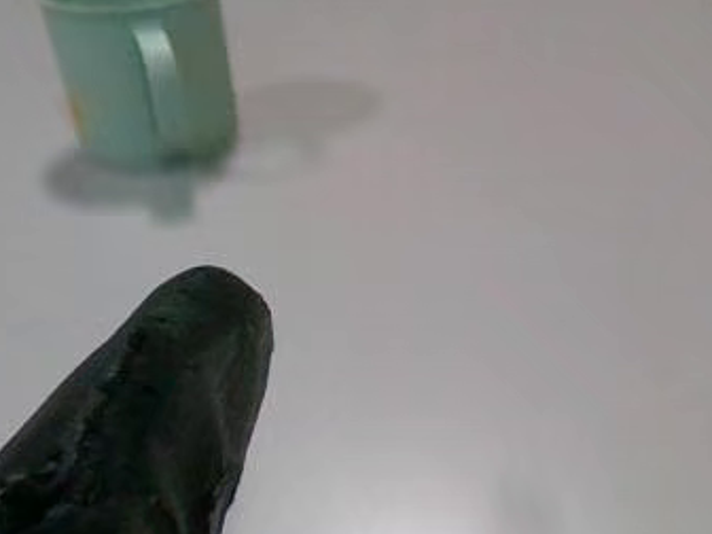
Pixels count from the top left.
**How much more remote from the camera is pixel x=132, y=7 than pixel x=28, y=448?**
29.4 cm

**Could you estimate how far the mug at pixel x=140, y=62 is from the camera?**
37.5 cm

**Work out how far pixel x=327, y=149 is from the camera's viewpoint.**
41.1 cm

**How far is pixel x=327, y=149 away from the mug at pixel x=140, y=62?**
9.1 cm

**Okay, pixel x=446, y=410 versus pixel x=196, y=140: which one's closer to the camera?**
pixel x=446, y=410

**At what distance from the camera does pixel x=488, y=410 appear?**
25.2 cm

